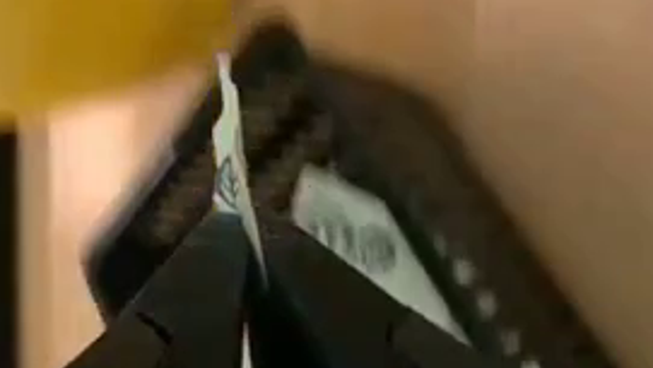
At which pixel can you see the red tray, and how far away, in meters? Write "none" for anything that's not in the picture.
none
The point at <565, 318> and the tray located at <430, 179>: distance? Write "none" for anything that's not in the picture.
It's about 0.041 metres.
